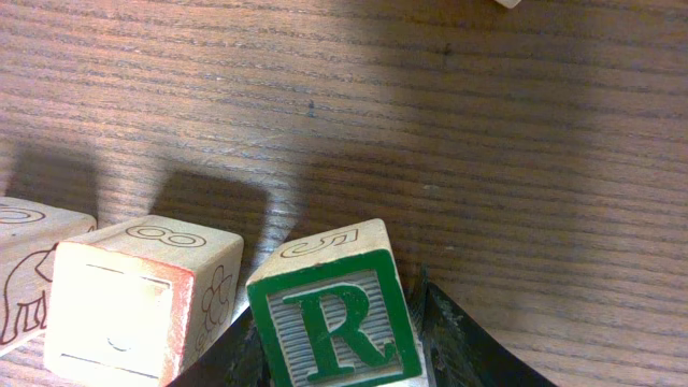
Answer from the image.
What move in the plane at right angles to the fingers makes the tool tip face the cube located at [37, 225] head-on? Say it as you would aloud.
left: seventy-five millimetres and up: twenty-eight millimetres
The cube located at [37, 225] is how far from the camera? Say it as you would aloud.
eighty-six millimetres
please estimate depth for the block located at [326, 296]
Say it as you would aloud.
sixty-seven millimetres
